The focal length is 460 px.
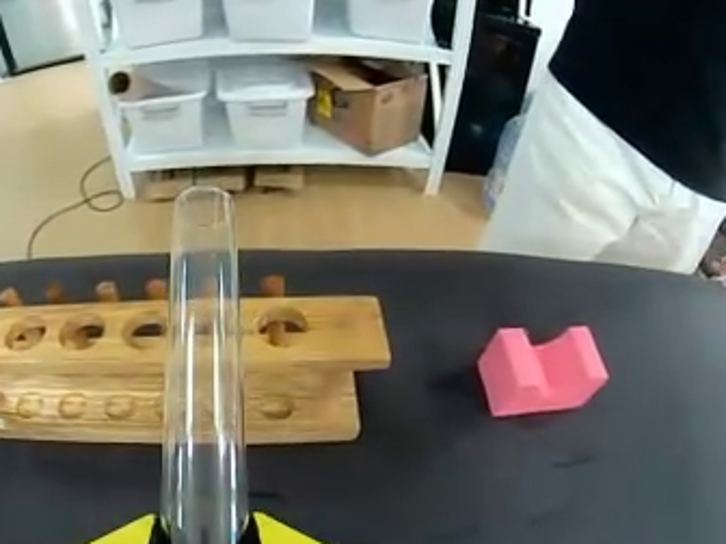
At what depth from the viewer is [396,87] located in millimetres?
1444

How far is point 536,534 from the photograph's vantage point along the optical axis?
229mm

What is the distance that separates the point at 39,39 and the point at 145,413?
11.668 feet

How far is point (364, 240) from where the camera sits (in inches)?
60.17

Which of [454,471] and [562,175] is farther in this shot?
[562,175]

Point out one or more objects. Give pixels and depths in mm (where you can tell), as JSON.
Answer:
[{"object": "wooden rack", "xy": [150, 368], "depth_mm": 172}, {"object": "clear glass test tube", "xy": [199, 437]}, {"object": "pink block", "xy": [543, 372]}]

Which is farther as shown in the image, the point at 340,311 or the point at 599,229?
the point at 599,229

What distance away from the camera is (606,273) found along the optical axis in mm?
413

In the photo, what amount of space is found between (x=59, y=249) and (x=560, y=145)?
1506mm

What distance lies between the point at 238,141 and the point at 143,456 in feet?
4.611

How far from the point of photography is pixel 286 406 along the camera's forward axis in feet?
0.793

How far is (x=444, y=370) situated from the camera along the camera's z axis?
11.68 inches

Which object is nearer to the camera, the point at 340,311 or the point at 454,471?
the point at 340,311

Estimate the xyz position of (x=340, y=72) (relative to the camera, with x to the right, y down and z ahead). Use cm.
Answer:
(-3.4, -67.3, 144.6)

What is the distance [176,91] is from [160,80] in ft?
0.368

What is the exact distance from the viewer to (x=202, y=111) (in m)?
1.398

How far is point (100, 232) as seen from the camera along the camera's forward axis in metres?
1.400

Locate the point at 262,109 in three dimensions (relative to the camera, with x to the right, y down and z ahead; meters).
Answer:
(-0.291, -0.535, 1.398)
